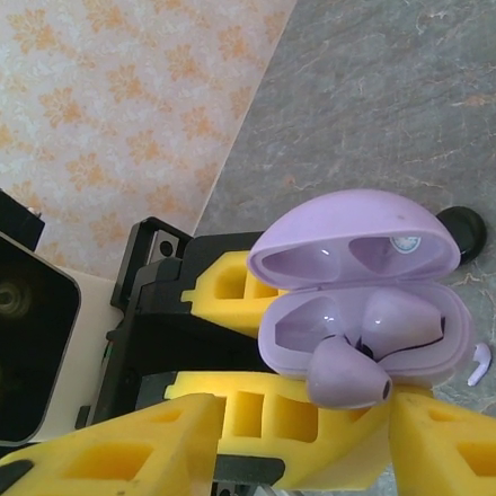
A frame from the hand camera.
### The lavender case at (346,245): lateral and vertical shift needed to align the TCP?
right by 0.9 centimeters, then up by 3.2 centimeters

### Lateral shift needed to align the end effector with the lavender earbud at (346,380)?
right by 0.8 centimeters

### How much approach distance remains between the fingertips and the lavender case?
around 1.5 centimeters

